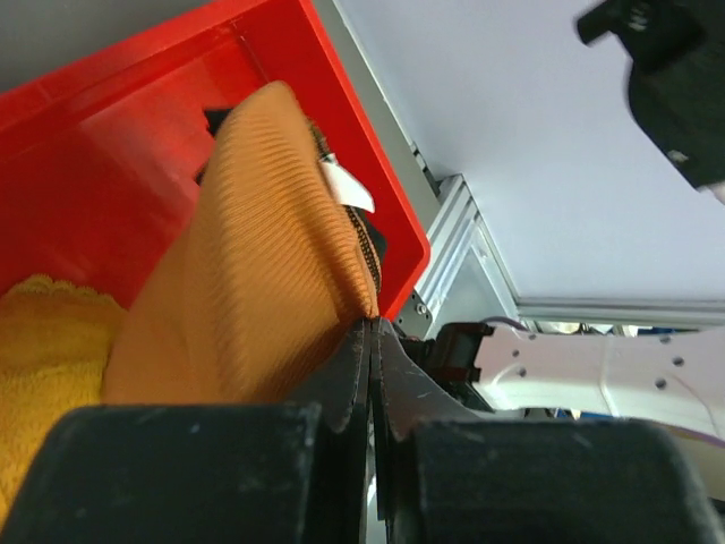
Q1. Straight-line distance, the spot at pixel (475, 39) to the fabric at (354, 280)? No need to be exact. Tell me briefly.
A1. Looks like 48 cm.

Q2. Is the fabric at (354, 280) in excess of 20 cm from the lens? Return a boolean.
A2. False

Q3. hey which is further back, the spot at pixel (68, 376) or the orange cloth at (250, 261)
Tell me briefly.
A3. The spot at pixel (68, 376).

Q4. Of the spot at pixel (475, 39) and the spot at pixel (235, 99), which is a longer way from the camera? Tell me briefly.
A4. The spot at pixel (475, 39) lies farther out.

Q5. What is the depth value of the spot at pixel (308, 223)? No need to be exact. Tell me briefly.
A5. That's 14 cm.

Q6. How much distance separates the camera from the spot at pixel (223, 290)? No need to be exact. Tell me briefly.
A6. Roughly 12 cm from the viewpoint.

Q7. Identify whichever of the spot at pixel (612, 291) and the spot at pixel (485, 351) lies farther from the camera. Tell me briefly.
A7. The spot at pixel (612, 291).

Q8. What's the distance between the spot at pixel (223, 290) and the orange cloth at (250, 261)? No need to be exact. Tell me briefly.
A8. That's roughly 1 cm.

